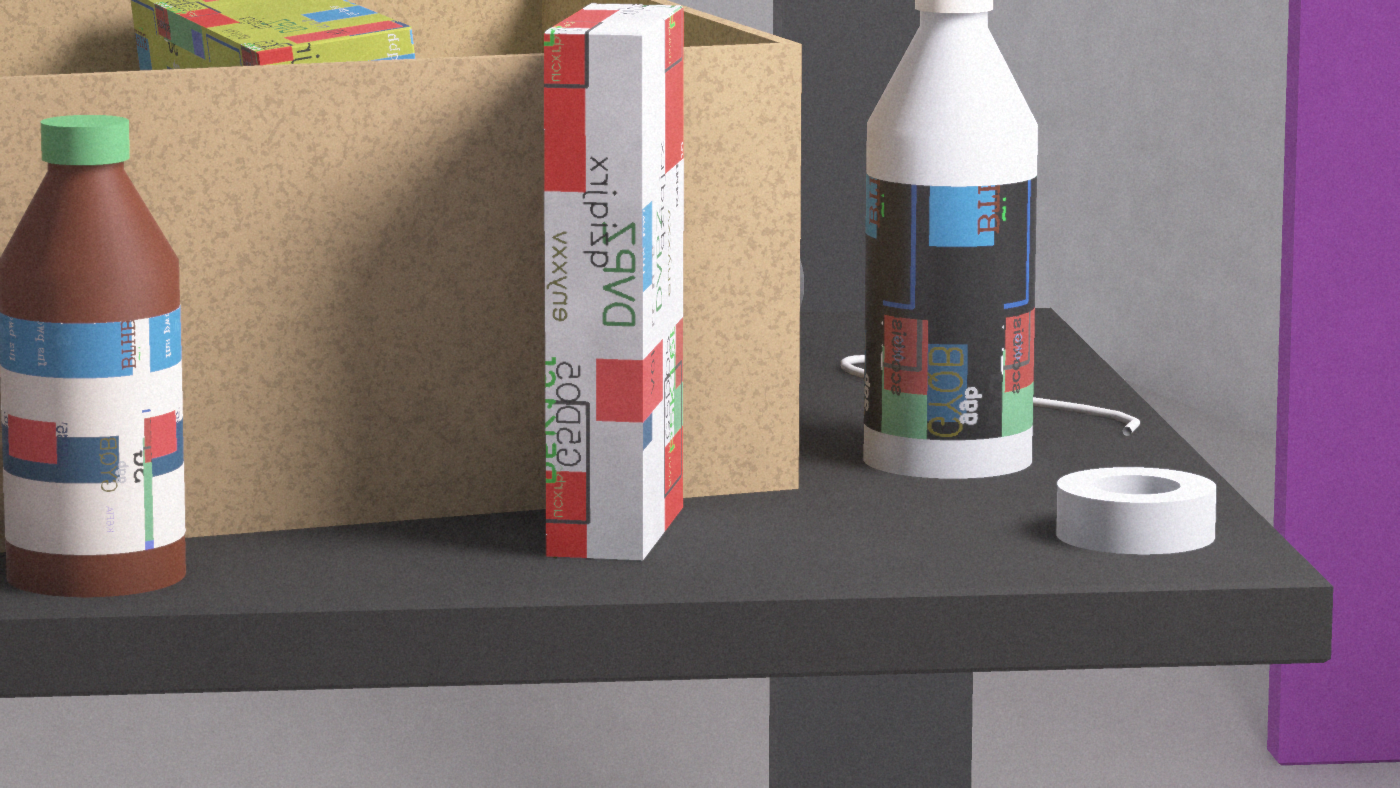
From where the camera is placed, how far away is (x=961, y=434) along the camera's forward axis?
5.584ft

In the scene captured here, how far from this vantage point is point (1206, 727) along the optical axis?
452.8 cm

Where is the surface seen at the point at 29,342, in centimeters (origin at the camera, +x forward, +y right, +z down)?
(150.9, -22.8, -1.8)

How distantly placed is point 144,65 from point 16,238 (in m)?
0.332

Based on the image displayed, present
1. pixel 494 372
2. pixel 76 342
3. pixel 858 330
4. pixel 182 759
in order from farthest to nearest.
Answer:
1. pixel 182 759
2. pixel 858 330
3. pixel 494 372
4. pixel 76 342

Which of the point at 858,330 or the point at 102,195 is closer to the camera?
the point at 102,195

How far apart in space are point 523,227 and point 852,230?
1.629 m

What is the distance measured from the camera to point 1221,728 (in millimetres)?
4525

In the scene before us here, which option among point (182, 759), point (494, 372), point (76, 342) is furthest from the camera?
point (182, 759)

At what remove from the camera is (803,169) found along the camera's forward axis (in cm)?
323.5

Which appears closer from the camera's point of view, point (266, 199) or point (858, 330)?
point (266, 199)

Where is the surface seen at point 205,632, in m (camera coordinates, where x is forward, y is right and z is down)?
(1.508, -0.168, 0.081)

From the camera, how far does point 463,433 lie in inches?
64.45

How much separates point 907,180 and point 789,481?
0.404ft

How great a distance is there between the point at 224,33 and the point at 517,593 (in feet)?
0.962

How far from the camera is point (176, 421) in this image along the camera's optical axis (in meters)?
1.533

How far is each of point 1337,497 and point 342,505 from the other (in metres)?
2.819

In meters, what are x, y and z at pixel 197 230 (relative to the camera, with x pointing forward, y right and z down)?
(1.587, -0.180, -0.059)

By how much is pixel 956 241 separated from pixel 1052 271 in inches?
189.06

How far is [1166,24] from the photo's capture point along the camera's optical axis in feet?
19.942

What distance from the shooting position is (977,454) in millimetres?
1705

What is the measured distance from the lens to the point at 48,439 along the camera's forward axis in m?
1.513
